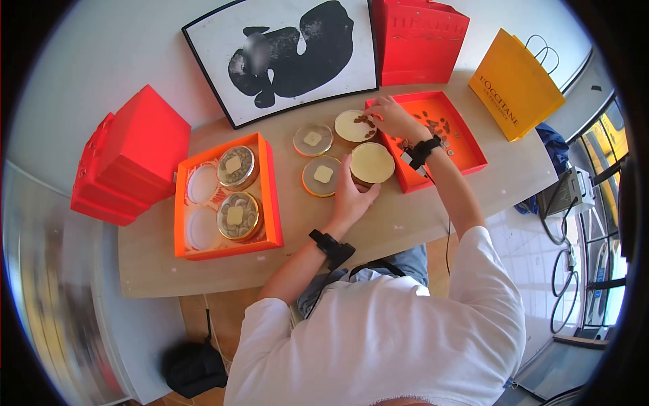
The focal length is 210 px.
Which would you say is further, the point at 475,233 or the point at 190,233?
the point at 190,233

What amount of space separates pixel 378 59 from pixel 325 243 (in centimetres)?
55.0

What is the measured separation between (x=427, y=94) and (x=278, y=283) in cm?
68.2

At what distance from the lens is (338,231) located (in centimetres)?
44.2

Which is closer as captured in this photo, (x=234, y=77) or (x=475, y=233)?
(x=475, y=233)

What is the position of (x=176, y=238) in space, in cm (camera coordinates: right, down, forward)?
(-37.3, 7.5, 45.0)

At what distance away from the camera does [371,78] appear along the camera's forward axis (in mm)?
540

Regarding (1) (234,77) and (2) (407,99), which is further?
(2) (407,99)

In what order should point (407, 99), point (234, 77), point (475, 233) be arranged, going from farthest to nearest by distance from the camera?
point (407, 99), point (234, 77), point (475, 233)

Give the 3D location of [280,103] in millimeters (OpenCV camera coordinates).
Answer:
(-117, -322, 565)

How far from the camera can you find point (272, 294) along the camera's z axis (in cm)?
40.8

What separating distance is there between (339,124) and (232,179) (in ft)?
1.026

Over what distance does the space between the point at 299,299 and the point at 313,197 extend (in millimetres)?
365

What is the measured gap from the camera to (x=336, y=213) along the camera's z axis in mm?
448

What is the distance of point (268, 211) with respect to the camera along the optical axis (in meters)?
0.453

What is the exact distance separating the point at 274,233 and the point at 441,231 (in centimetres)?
41.1

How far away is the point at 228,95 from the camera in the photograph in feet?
1.639

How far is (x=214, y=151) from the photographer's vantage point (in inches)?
19.41

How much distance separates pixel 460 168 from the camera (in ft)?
1.608

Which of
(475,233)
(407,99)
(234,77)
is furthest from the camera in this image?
(407,99)

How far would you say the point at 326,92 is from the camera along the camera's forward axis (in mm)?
568

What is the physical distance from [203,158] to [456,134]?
0.753 m

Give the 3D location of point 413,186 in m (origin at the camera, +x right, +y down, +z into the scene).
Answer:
(0.227, -0.054, 0.457)
